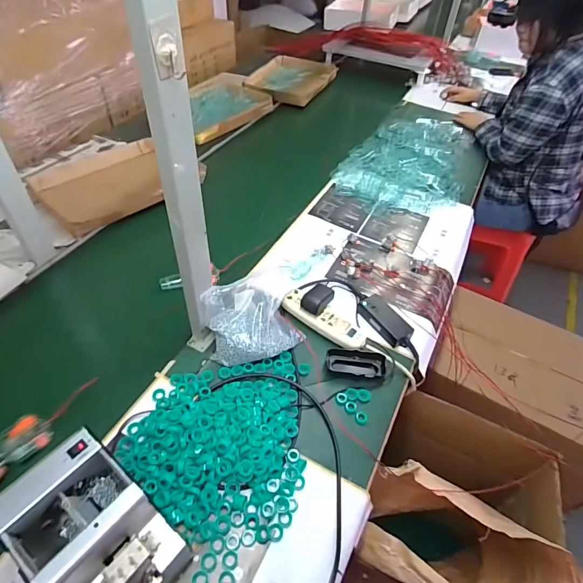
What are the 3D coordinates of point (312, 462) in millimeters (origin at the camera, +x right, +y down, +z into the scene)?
(34, 272, 638)

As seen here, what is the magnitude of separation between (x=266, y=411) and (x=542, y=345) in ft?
4.095

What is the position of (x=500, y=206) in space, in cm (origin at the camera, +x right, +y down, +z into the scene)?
(76.6, -31.2, 146.6)

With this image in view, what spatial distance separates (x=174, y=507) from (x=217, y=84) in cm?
152.2

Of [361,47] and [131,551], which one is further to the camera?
[361,47]

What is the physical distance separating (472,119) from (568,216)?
0.516 meters

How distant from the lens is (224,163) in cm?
147.6

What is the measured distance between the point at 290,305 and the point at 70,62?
1146 mm

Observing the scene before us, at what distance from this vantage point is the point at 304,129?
165.0 cm

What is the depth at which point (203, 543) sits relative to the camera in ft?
1.809

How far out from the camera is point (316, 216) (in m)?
1.071

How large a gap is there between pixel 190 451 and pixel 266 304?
288mm

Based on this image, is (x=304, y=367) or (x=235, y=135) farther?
(x=235, y=135)

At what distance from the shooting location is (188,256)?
0.616 m

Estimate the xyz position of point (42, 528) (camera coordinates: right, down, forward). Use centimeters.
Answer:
(-29.7, 28.4, 47.9)

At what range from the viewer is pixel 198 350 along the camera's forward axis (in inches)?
30.02

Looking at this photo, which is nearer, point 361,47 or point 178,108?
point 178,108

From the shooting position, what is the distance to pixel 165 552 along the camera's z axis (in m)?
0.475

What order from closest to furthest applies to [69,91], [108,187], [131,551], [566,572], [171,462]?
[131,551] < [171,462] < [566,572] < [108,187] < [69,91]

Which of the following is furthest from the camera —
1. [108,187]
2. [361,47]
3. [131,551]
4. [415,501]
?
[361,47]

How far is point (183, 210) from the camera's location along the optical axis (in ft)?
1.841

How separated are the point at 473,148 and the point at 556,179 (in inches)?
11.32

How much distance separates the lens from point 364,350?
30.31 inches
